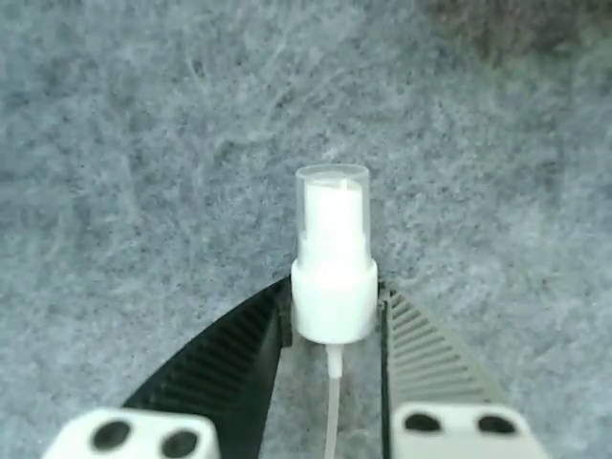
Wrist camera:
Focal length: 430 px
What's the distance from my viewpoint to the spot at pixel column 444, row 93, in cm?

9.4 centimetres.

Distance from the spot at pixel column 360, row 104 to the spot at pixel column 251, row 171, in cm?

3.0 centimetres.

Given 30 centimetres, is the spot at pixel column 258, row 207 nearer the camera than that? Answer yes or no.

Yes.

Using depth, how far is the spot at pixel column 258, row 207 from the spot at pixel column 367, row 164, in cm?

2.8 centimetres.

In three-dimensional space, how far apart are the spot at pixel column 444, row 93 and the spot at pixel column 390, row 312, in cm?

5.2 centimetres.

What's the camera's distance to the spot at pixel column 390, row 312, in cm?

10.7 centimetres.

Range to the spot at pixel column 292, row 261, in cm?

11.1 centimetres.

